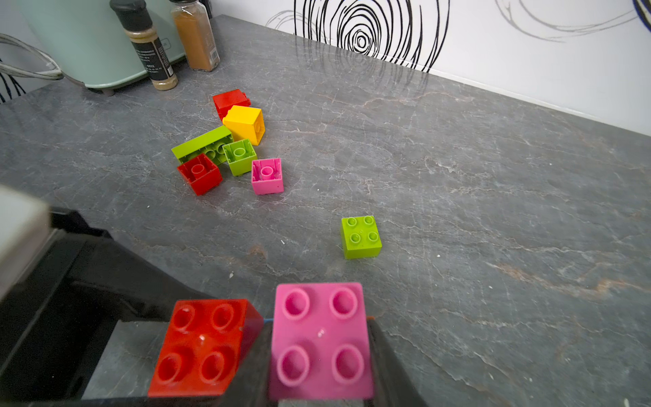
**Question:** For alignment with the square lime brick at pixel (360, 236), what lateral step should the arm take? Tell me briefly.
**Answer:** Probably 0.036 m to the right.

**Question:** Along the approach vector, what's the offset from the TCP to the square lime brick at pixel (360, 236)? Tell me briefly.
**Answer:** That'd be 0.110 m.

**Question:** Figure out the distance from the fingertips to the pink brick at pixel (319, 338). Tell me briefly.
**Answer:** I'd put it at 0.025 m.

**Question:** Operator check: the yellow square brick at pixel (242, 120) left or right of TCP? Tell me briefly.
**Answer:** Hmm, left.

